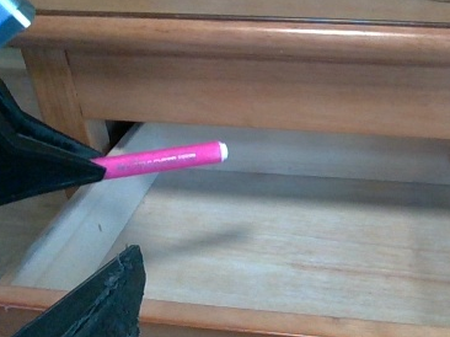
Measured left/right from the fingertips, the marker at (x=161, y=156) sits 9.5 centimetres to the left.
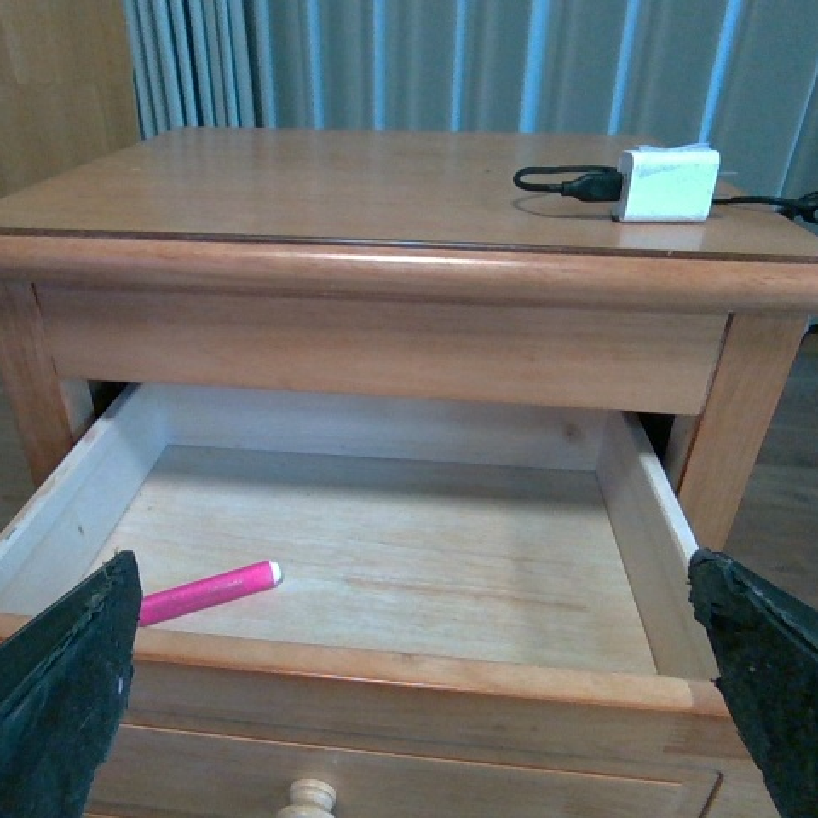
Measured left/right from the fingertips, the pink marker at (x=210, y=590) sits 9.1 centimetres to the left.
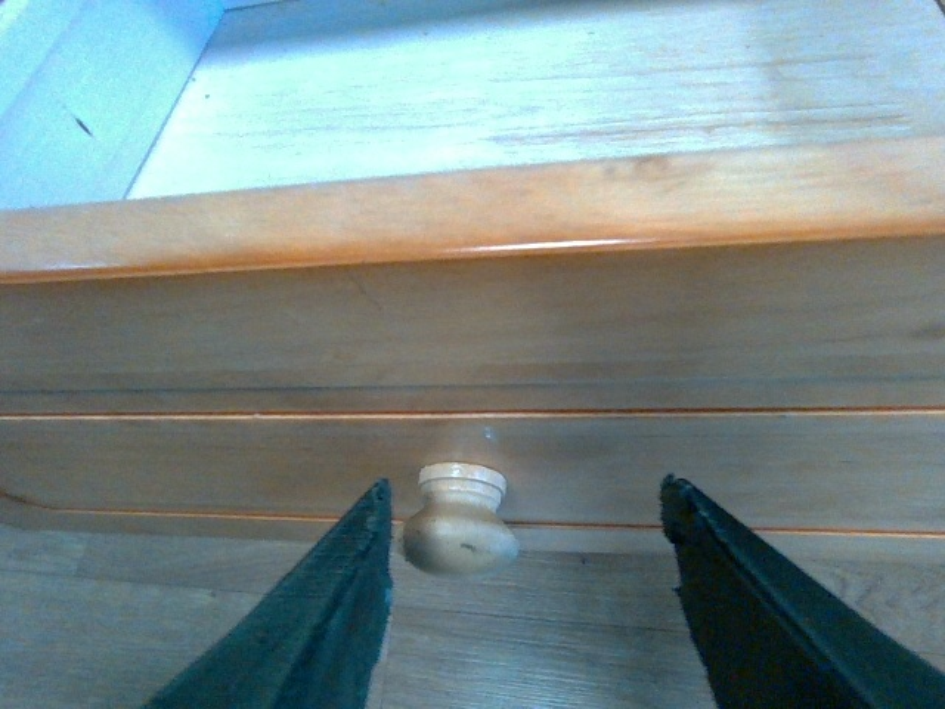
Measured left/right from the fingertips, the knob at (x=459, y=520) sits 1.0 centimetres to the left.
